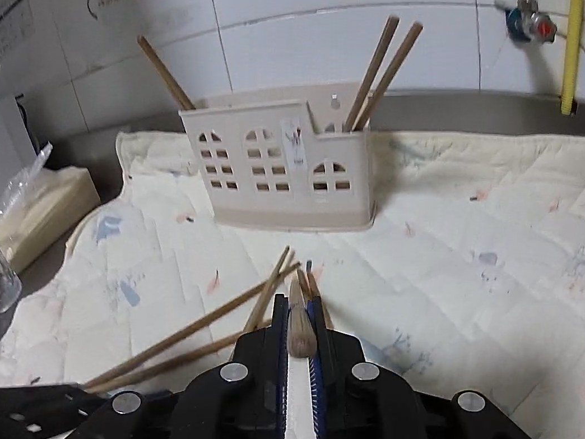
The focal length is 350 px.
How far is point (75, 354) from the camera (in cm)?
26.2
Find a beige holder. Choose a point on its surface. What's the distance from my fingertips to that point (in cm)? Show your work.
Where the fingertips would meet: at (295, 314), depth ≈ 12.9 cm
Beige holder: at (276, 155), depth ≈ 33.0 cm
Ahead = object depth - fingertip depth = 33.0 - 12.9 = 20.1 cm
Right of the fingertips ≈ -1.7 cm
Down from the fingertips ≈ -9.8 cm
Total distance = sqrt(ahead^2 + right^2 + down^2) = sqrt(20.1^2 + (-1.7)^2 + (-9.8)^2) = 22.4 cm
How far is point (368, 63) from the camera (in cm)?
38.7
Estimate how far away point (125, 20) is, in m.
0.422
